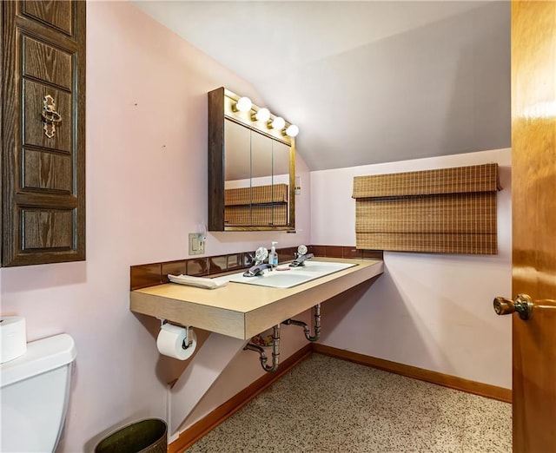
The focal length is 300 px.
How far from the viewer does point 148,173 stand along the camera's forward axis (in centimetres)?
139

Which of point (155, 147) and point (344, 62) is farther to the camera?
point (344, 62)

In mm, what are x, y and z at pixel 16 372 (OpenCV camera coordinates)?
(-742, 416, 859)

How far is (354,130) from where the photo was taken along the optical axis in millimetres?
2188

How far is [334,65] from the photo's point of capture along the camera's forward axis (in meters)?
1.77

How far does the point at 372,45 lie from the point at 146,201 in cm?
141

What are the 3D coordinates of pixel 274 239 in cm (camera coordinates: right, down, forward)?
(-2, 10, 228)

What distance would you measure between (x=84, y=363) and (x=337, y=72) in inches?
76.4

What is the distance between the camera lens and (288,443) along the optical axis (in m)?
1.61

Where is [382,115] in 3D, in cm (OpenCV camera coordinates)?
(70, -74, 202)

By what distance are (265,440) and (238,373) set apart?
0.42 metres

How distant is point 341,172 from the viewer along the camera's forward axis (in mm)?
2559

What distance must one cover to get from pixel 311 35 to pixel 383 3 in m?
0.36

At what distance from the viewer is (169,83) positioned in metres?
1.48

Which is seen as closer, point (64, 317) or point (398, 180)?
point (64, 317)

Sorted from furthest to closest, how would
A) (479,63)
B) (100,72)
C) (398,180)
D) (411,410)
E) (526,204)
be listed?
(398,180) → (411,410) → (479,63) → (100,72) → (526,204)

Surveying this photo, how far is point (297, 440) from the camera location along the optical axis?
1.64m

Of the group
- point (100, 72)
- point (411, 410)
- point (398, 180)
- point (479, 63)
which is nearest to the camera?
point (100, 72)

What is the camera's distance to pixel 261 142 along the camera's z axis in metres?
2.02

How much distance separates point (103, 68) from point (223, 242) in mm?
1013

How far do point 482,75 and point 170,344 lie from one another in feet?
6.74

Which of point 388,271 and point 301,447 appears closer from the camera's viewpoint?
point 301,447

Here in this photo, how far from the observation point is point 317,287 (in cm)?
146
